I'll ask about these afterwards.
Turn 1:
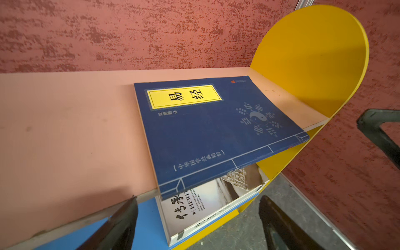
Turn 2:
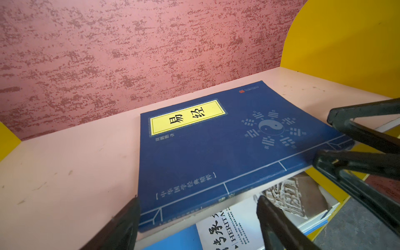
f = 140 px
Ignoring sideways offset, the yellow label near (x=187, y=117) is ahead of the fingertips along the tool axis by 9.8 cm.
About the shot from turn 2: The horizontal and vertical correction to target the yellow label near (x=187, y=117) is 1.3 cm to the left and 1.6 cm up.
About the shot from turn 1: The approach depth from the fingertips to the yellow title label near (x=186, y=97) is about 11.1 cm.
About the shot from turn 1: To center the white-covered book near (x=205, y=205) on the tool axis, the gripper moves 1.4 cm to the right and 18.6 cm down.
